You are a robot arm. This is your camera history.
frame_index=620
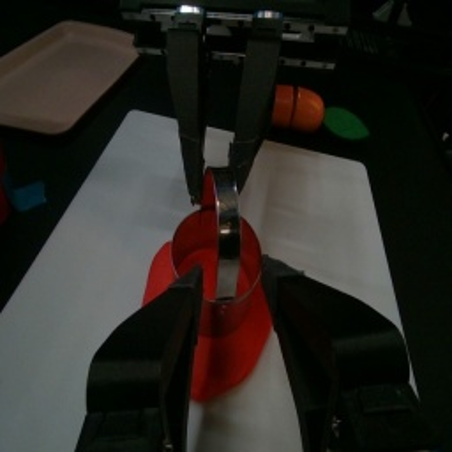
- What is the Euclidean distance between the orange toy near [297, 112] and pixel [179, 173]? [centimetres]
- approximately 14.6 cm
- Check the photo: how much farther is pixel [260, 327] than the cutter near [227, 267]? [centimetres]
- approximately 4.6 cm
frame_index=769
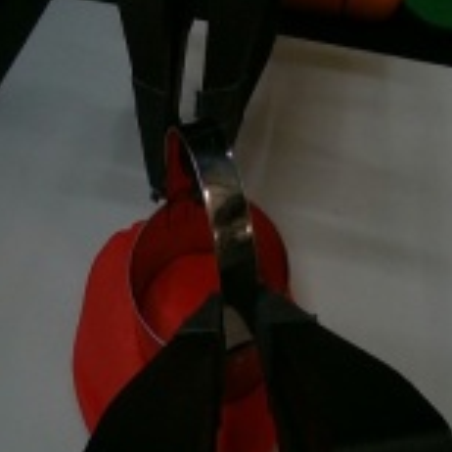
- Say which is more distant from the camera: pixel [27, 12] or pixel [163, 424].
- pixel [27, 12]
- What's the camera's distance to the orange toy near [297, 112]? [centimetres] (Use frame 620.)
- approximately 31.2 cm
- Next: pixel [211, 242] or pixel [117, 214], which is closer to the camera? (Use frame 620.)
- pixel [211, 242]
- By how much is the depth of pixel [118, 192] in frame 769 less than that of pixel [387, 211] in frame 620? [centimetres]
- 7.6 cm
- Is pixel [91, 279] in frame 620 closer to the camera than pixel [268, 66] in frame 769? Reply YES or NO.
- YES
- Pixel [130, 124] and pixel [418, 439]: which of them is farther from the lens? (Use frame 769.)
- pixel [130, 124]
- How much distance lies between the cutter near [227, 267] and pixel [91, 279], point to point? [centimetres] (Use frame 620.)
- approximately 11.7 cm
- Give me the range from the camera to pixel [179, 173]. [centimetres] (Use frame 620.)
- approximately 27.2 cm
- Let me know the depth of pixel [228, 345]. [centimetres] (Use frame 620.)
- approximately 17.7 cm
